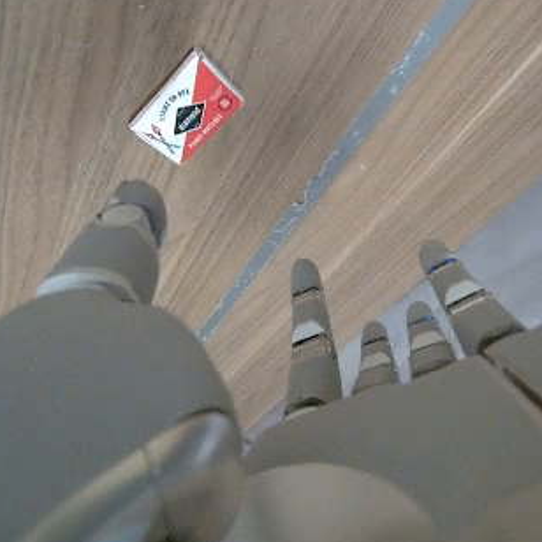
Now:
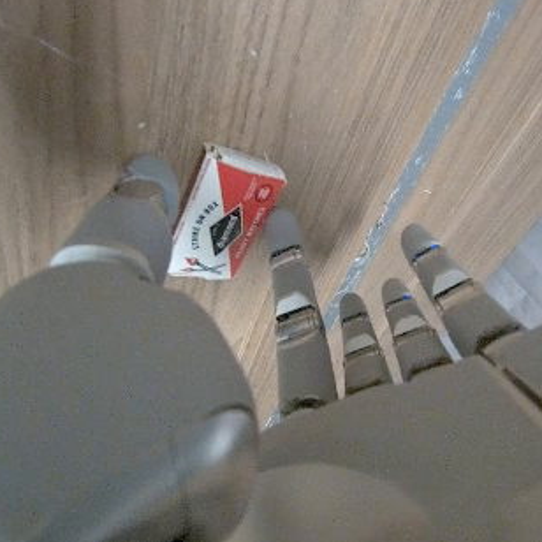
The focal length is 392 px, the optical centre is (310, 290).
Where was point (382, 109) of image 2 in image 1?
[329, 76]
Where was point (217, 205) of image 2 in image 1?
[188, 92]
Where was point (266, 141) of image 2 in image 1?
[232, 61]
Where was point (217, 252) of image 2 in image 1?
[176, 132]
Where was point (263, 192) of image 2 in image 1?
[224, 102]
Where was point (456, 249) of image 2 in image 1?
[386, 237]
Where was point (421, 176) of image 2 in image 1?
[357, 150]
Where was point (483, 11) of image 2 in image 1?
[416, 29]
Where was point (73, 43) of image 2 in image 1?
out of view
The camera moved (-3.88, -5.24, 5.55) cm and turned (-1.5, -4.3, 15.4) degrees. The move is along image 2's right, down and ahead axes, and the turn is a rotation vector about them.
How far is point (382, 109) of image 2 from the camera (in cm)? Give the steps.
Match in image 1: (329, 76)
Lens distortion: small, but non-square pixels can throw off triangulation
Depth by eye ≈ 18.8 cm
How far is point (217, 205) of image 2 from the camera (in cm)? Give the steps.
Match in image 1: (188, 92)
Lens distortion: small, but non-square pixels can throw off triangulation
Depth by eye ≈ 15.5 cm
